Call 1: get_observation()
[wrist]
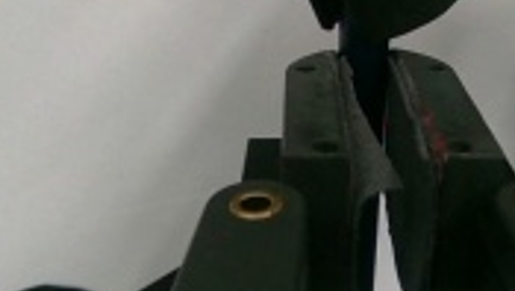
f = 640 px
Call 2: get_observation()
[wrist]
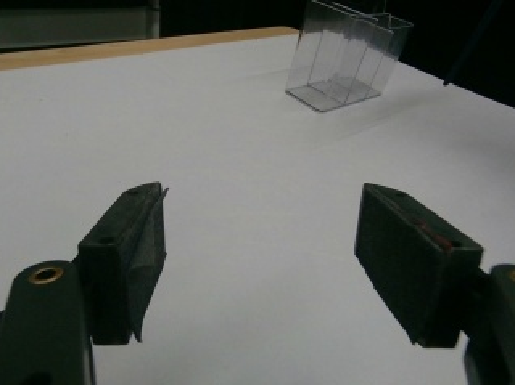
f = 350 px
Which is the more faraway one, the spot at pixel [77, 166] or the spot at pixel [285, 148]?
spot at pixel [285, 148]
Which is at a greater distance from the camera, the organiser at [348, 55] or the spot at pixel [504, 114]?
spot at pixel [504, 114]
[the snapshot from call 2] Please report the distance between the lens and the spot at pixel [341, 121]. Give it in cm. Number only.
38.9
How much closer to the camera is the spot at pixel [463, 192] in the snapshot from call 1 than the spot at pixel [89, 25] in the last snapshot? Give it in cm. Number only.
147.6
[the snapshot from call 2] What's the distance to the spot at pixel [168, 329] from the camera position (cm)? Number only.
17.1
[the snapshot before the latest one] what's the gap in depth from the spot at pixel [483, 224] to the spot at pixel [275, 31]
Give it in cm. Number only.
16.7
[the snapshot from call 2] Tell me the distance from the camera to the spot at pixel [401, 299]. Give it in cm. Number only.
8.4
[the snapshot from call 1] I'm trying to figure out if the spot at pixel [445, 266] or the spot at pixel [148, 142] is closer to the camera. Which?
spot at pixel [445, 266]
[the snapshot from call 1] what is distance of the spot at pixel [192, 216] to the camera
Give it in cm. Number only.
19.6
